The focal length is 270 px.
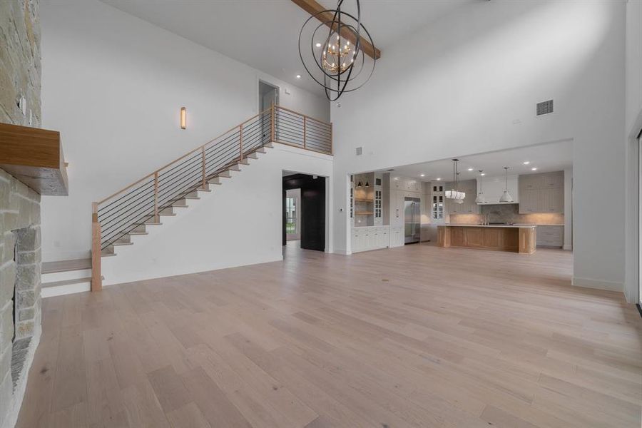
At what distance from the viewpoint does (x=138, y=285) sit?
14.4 feet

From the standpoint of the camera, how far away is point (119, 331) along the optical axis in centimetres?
266

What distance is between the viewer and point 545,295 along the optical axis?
3770 mm

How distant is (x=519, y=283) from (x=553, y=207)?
7355mm

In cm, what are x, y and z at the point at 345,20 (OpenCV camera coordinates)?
(60, -470, 652)

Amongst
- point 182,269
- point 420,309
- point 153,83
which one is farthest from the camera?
point 153,83

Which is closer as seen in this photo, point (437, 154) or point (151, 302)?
point (151, 302)

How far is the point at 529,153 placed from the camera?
21.7 ft

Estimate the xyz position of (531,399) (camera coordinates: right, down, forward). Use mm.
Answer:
(1271, 1116, 1622)

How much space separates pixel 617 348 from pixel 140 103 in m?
8.44

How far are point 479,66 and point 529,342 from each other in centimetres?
537

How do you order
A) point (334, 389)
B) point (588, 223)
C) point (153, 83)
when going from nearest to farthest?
point (334, 389)
point (588, 223)
point (153, 83)

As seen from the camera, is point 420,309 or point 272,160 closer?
point 420,309

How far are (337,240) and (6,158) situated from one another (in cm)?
754

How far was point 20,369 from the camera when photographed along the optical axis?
67.5 inches

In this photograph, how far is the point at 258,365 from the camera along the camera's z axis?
2.01 meters

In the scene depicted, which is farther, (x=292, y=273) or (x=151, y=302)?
(x=292, y=273)

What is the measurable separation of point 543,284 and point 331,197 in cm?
542

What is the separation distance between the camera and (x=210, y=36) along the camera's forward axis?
6801 mm

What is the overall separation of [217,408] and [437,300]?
115 inches

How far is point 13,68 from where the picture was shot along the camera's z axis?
4.73 feet

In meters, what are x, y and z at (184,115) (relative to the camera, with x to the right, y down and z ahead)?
(-3.36, -2.42, 6.62)

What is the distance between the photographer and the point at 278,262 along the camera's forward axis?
6648mm
